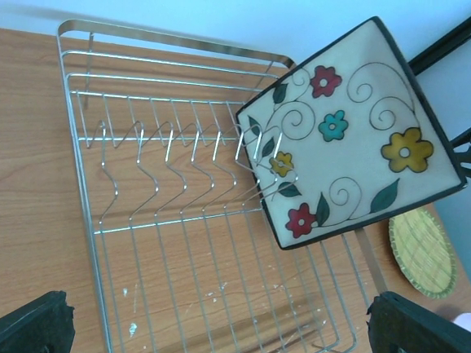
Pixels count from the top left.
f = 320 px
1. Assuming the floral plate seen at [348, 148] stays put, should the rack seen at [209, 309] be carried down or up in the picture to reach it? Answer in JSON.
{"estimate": "up"}
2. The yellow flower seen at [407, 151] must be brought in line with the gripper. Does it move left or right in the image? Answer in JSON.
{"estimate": "left"}
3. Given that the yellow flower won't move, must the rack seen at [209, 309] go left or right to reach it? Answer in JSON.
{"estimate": "right"}
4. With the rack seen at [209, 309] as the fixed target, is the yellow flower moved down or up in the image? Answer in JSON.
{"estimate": "down"}
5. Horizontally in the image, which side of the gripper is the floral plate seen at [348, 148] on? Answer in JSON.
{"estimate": "right"}
